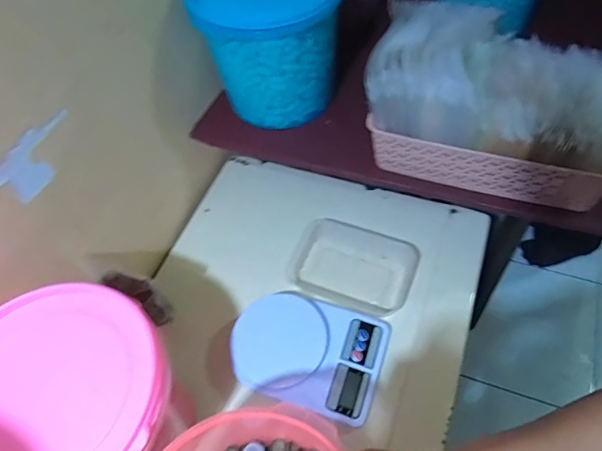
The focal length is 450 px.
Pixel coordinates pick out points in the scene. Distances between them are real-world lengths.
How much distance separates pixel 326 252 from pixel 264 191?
16.2 centimetres

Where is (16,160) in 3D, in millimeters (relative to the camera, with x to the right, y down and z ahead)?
(-288, -66, 484)

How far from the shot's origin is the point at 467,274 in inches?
25.99

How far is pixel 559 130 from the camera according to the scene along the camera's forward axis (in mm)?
514

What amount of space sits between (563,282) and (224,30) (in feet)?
4.215

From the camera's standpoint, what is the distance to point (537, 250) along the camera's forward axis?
139.2cm

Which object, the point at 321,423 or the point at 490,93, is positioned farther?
the point at 490,93

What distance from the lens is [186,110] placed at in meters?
0.735

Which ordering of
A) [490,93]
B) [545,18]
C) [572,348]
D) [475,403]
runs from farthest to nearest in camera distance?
[572,348] > [475,403] > [545,18] > [490,93]

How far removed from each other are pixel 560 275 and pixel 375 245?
38.53 inches

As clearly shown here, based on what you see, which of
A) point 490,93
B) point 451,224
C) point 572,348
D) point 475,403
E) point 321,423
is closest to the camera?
point 321,423

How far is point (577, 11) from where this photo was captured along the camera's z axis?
0.803 meters

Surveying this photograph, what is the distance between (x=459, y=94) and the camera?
1.697 ft

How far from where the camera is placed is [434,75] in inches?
21.23

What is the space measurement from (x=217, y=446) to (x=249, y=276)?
0.920ft

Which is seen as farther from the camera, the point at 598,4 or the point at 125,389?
the point at 598,4

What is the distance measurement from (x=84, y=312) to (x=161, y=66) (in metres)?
0.391

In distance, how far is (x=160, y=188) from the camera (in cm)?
76.2

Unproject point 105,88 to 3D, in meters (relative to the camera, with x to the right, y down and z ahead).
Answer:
(-0.281, -0.199, 0.682)

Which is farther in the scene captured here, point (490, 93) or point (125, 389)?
point (490, 93)

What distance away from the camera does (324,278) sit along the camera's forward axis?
0.682 meters

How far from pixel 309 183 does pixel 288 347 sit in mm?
283

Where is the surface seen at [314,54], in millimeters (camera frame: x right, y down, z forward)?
(19, -236, 625)
